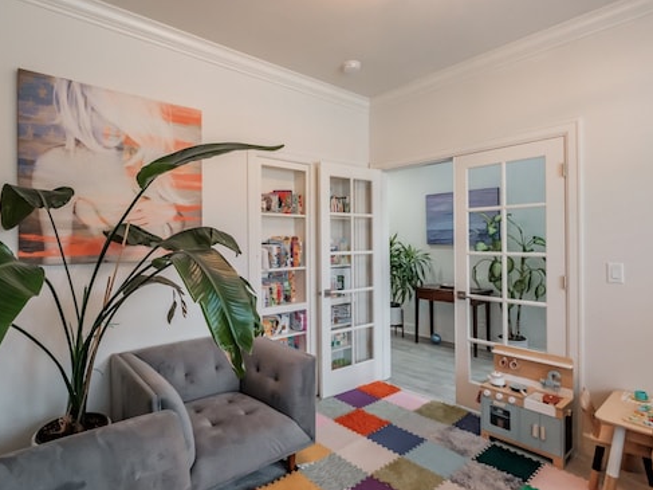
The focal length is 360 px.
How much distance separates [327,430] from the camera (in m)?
2.56

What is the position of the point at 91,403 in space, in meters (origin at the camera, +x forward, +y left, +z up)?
(2.01, 1.39, -0.93)

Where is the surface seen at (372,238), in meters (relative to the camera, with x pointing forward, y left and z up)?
(3.54, -0.42, 0.06)

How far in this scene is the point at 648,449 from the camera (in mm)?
2032

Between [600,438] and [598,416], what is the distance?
130 mm

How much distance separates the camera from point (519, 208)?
8.94 ft

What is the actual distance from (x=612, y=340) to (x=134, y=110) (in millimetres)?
3268

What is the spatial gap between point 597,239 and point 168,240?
2563 mm

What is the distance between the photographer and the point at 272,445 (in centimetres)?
189

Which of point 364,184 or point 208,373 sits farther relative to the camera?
point 364,184

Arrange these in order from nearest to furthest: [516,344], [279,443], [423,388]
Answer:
[279,443], [516,344], [423,388]

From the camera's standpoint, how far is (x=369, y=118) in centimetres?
368

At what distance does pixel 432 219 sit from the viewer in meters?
5.03

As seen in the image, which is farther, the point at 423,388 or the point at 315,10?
the point at 423,388

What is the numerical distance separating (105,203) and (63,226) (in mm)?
255

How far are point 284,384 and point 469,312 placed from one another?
1680 millimetres

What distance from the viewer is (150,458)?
128cm

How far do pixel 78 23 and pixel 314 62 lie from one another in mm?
1602

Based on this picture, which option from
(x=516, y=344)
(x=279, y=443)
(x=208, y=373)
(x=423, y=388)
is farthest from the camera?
(x=423, y=388)

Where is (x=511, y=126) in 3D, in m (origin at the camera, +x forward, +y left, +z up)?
(2.77, -1.32, 0.86)

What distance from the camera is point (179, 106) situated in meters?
2.36

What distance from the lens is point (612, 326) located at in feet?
7.88

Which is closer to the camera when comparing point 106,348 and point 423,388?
point 106,348
